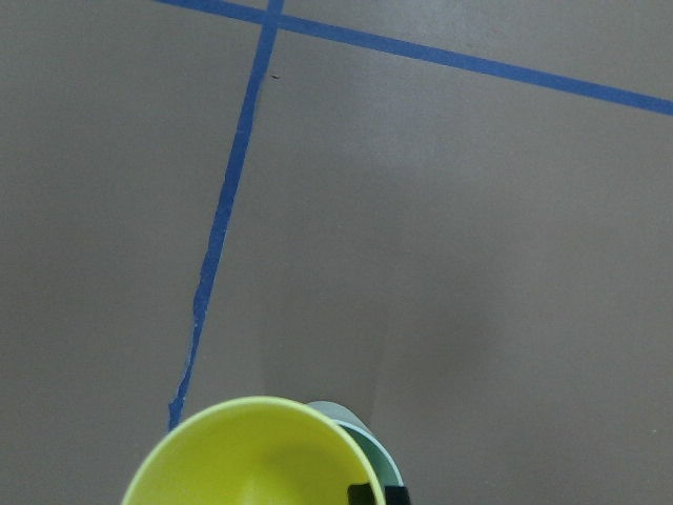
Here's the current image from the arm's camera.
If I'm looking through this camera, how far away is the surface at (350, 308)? 317 millimetres or so.
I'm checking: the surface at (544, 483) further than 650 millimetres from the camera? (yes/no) no
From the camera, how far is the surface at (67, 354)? It's about 306 millimetres away.
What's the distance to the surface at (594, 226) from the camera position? Roughly 329 millimetres.
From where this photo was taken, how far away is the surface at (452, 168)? Estimated at 326 millimetres.
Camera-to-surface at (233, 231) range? 316 millimetres, roughly.
